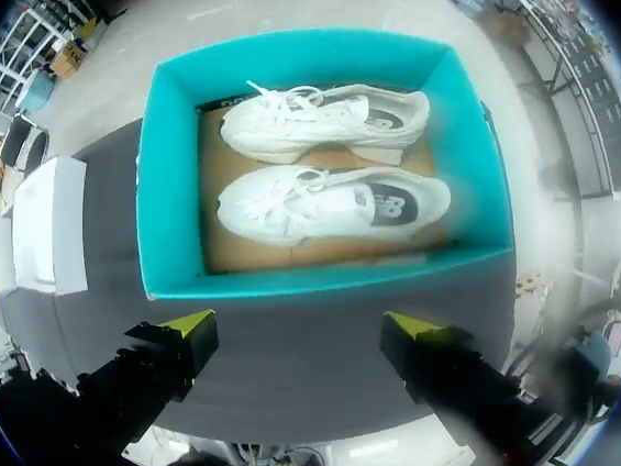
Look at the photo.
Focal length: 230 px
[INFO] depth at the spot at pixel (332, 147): 339mm
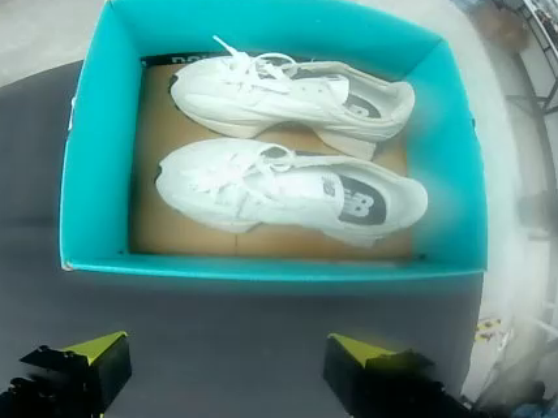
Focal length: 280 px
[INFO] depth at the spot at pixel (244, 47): 330mm
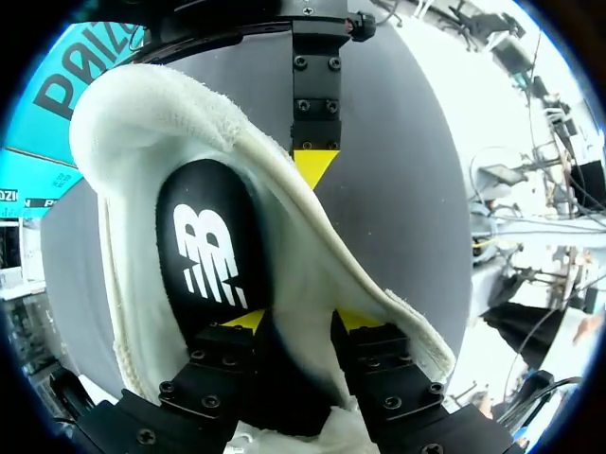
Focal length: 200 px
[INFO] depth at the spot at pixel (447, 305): 138mm
